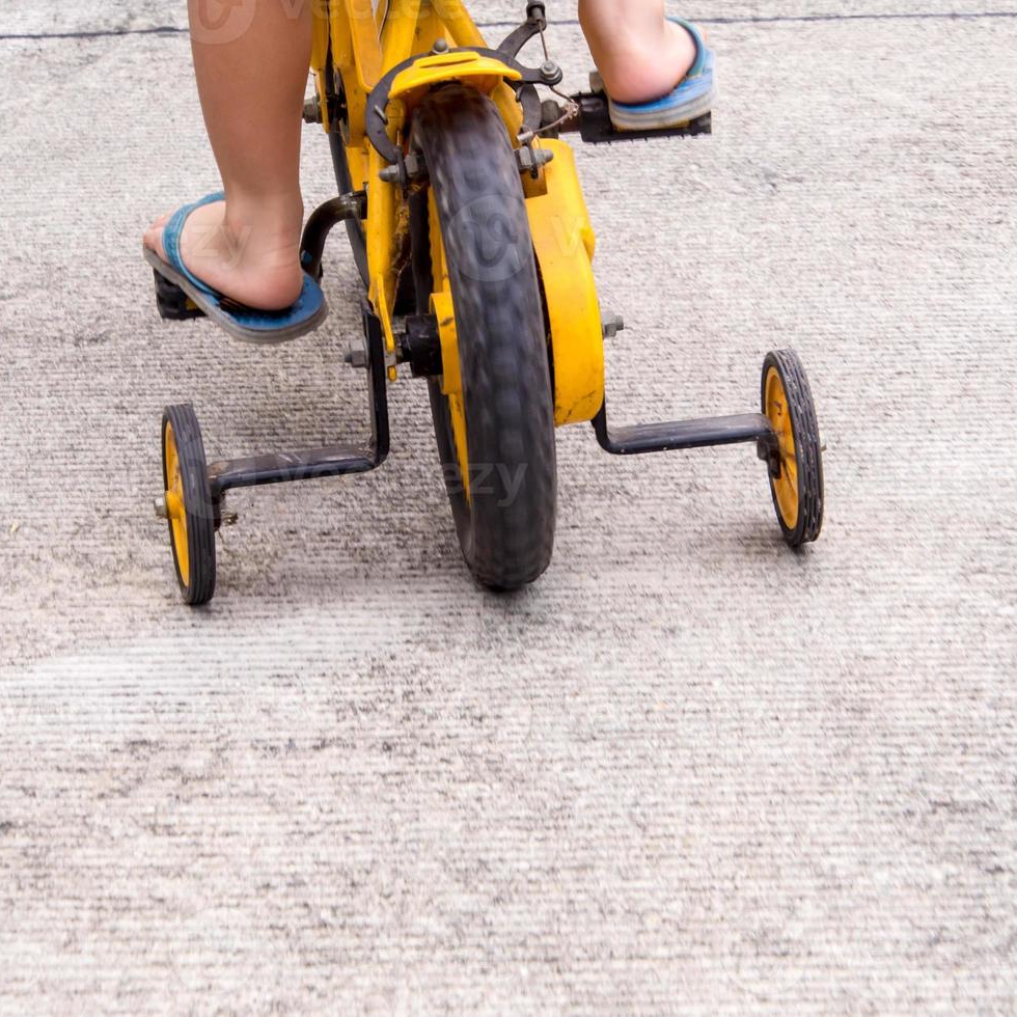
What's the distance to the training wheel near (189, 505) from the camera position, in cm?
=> 117.7cm
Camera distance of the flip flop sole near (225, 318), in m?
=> 1.321m
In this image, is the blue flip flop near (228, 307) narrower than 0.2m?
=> Yes
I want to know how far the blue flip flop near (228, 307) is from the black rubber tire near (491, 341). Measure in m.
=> 0.281m
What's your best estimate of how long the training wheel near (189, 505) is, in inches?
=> 4.4in
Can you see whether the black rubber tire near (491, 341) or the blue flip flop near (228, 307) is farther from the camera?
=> The blue flip flop
